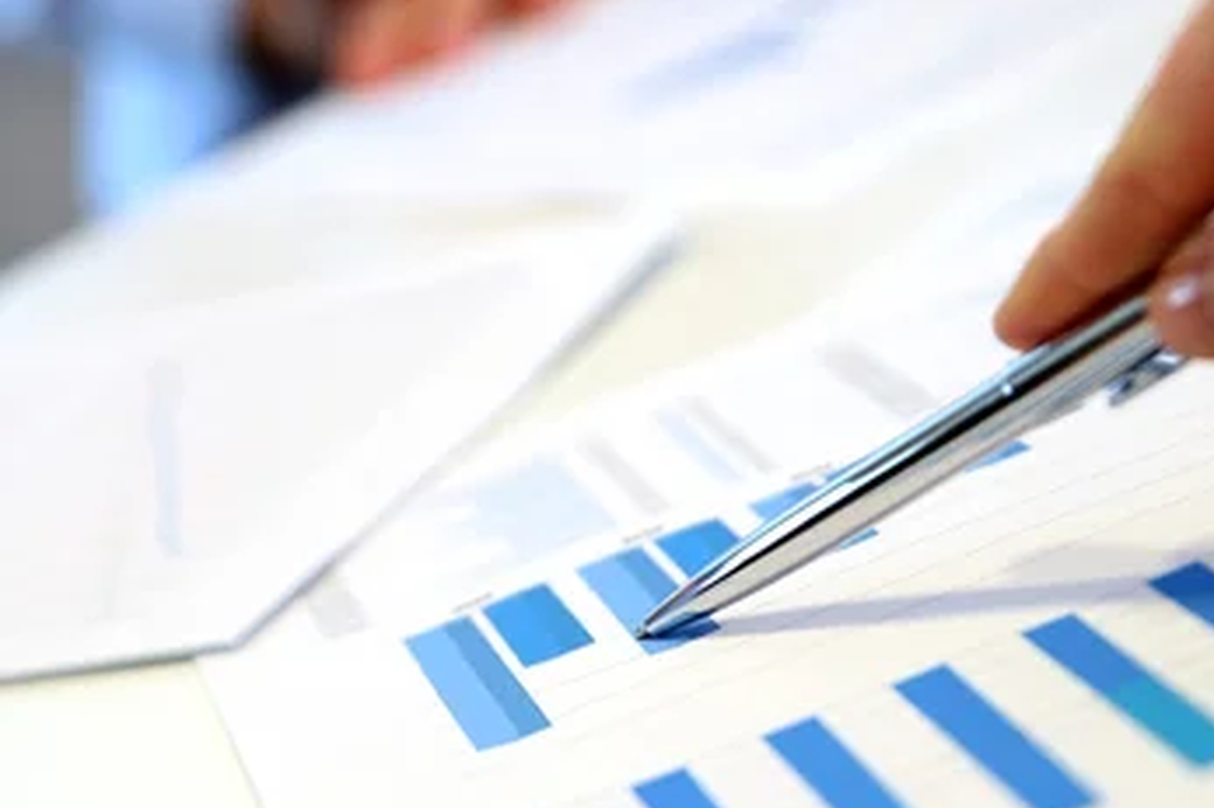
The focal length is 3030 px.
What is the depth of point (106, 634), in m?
0.571
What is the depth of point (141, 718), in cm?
55.1
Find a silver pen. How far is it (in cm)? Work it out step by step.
Location: (932, 459)
Edges: (645, 627), (1149, 327)
Size in pixels = √((1149 - 645)² + (627 - 327)²) = 587 px
True size ≈ 9.9 cm
Depth = focal length · true size / size in pixels = 3030 · 9.9 / 587 = 51.1 cm
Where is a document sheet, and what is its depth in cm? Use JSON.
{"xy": [785, 54], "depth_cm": 79.7}
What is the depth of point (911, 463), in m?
0.514
